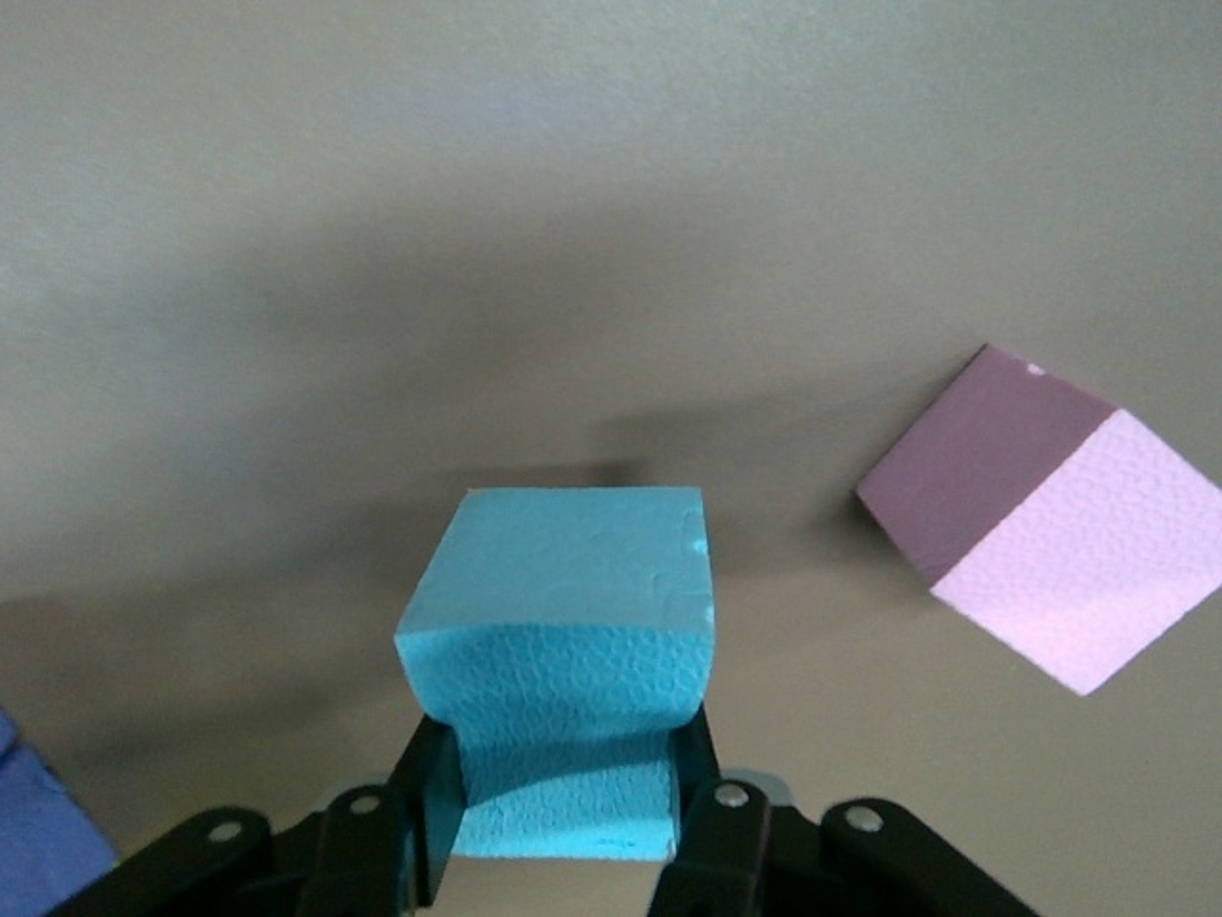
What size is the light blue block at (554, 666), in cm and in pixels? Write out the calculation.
Actual size ≈ 7.8 cm
Edge pixels: (554, 490), (554, 854)
Apparent size = 854 - 490 = 364 px
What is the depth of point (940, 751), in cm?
28.2
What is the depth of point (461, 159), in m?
0.19
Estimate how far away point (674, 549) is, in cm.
15.2
